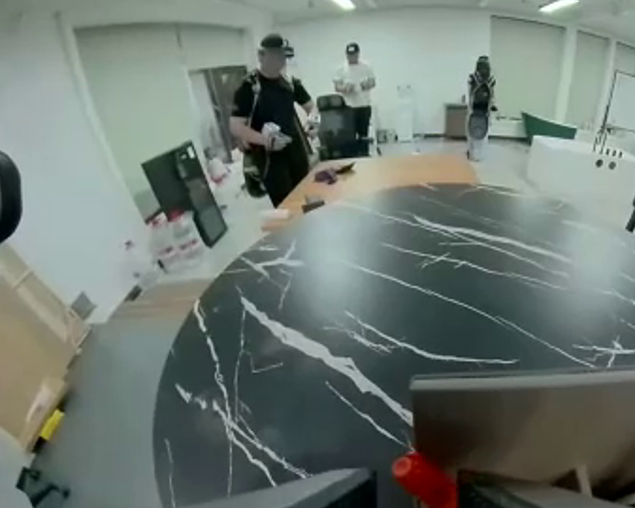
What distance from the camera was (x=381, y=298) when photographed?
36.4 cm

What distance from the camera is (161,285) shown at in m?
2.847

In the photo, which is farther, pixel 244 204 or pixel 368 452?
pixel 244 204

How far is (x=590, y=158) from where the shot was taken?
2580 mm

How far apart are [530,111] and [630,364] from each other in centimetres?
617.3

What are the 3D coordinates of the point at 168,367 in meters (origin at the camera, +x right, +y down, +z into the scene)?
(-0.205, 0.138, 0.364)

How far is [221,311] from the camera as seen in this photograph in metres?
0.432

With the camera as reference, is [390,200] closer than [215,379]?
No

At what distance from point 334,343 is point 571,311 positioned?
0.986ft

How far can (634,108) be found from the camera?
286.3 centimetres

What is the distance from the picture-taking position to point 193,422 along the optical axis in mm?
282

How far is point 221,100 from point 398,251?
490.5 cm

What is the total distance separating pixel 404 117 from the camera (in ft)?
17.271

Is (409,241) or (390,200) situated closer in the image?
(409,241)

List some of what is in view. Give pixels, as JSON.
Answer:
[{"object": "pen holder", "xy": [583, 411]}, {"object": "red pen", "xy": [426, 482]}]

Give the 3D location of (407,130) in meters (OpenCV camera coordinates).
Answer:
(1.590, -2.435, 5.351)

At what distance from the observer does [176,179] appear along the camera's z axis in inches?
117.42

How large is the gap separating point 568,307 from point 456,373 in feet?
0.609
